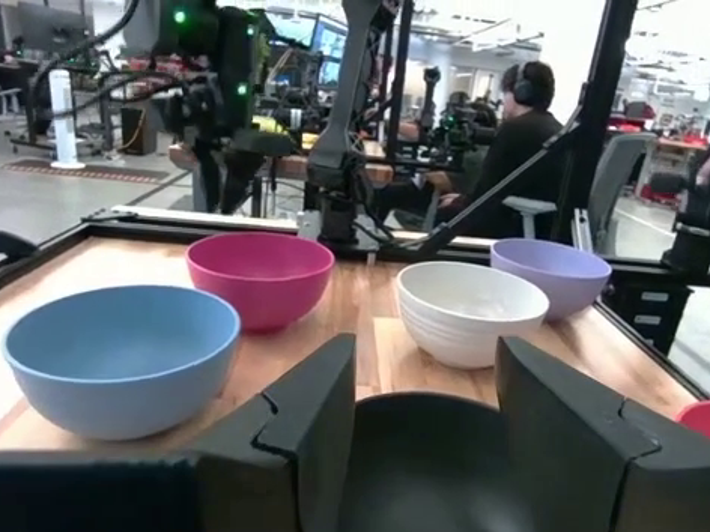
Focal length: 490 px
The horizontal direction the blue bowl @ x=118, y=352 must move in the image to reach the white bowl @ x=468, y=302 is right.
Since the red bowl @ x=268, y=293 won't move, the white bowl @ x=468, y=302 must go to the left in the image to meet it.
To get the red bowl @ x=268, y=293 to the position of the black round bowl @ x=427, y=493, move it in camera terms 136 millimeters right, 116 millimeters down and 158 millimeters back.
